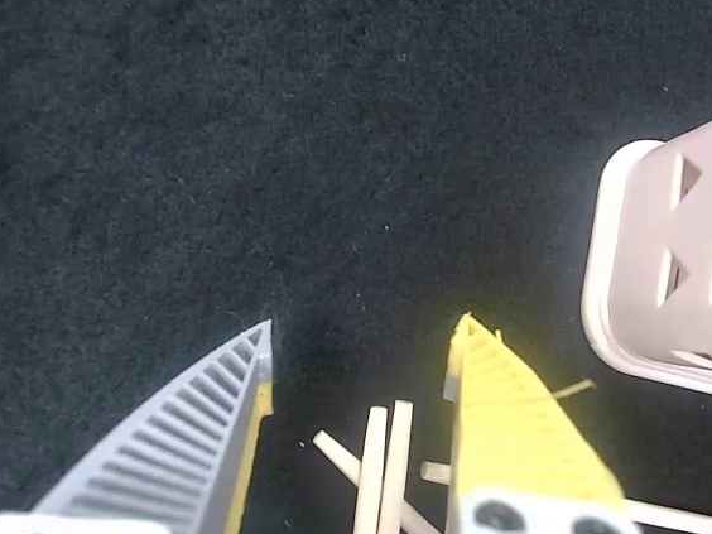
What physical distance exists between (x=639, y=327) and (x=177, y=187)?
121mm

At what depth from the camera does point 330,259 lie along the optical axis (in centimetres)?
15.3

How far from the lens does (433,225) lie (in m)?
0.161

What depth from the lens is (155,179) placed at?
0.145 metres

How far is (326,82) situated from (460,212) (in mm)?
52

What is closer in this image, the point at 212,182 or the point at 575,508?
the point at 575,508

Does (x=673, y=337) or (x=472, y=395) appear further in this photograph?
(x=673, y=337)

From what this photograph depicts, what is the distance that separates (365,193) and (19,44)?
0.311 feet

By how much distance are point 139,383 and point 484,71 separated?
0.129 metres

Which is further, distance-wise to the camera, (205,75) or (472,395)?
(205,75)

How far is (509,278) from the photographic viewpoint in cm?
16.5

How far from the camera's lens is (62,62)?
0.466ft

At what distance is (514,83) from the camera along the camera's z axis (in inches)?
6.79

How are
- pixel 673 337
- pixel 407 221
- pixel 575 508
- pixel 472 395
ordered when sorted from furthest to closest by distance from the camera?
pixel 407 221 → pixel 673 337 → pixel 472 395 → pixel 575 508

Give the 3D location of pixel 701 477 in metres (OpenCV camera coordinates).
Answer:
(0.101, 0.062, 0.173)

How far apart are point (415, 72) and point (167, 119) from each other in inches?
2.79

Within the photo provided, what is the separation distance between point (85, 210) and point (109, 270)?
0.016 meters

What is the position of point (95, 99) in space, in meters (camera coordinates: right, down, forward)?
(-0.066, -0.042, 0.143)

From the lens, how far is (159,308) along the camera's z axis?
0.141 meters

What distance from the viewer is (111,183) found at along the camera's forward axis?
0.142 m

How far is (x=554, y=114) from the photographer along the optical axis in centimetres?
17.5

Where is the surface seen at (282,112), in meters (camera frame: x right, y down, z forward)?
(-0.020, -0.042, 0.155)

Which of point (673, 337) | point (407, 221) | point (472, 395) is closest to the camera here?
point (472, 395)
